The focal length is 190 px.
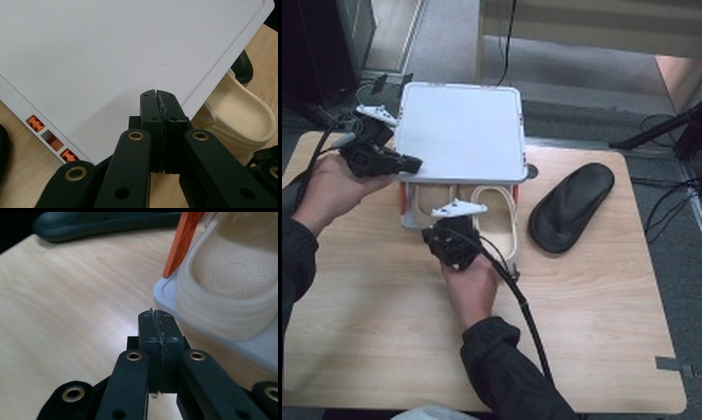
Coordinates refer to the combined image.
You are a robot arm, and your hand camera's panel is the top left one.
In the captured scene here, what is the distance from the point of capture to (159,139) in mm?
77

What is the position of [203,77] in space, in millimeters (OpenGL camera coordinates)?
(45, 19, -133)

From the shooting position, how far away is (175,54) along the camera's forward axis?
0.139 meters

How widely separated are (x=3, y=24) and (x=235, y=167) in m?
0.160

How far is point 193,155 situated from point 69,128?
0.068 m

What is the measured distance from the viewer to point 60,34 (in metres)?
0.131

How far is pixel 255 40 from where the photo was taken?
0.430 metres

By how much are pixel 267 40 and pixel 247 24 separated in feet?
1.138

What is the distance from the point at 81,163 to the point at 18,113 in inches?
2.47

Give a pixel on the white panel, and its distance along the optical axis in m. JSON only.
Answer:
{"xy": [96, 65], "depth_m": 0.124}

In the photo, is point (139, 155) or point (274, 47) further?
point (274, 47)

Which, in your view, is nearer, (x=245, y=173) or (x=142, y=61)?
(x=245, y=173)

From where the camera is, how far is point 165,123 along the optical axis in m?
0.080

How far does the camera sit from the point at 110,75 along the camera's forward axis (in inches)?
4.83

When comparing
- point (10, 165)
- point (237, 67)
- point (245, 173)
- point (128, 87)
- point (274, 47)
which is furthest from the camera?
point (274, 47)

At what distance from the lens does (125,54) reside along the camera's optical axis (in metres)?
0.132

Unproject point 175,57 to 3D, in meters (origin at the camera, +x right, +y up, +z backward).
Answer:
(0.027, 0.034, -0.138)

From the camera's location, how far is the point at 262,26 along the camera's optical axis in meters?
0.460
